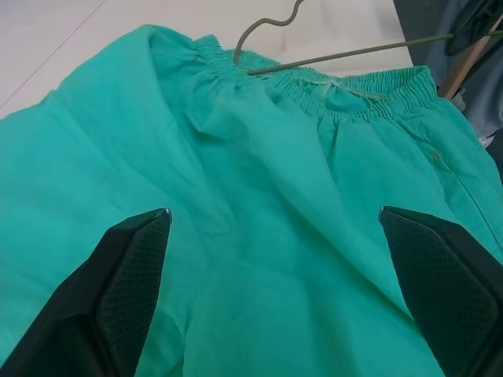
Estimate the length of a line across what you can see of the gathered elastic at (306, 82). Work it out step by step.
Physical size: about 17.8 cm
Opposite edges: (209, 68), (435, 101)
Size in pixels = sqrt((435 - 209)^2 + (101 - 68)^2) = 228 px
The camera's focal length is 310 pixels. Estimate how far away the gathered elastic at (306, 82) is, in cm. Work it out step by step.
Distance = focal length * physical size / size in pixels = 310 * 17.8 / 228 = 24.2 cm
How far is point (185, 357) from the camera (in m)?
0.136
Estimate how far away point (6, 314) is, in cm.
14.7
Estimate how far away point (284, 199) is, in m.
0.177
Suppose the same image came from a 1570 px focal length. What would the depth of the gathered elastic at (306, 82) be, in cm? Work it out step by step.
Distance = focal length * physical size / size in pixels = 1570 * 17.8 / 228 = 122.6 cm
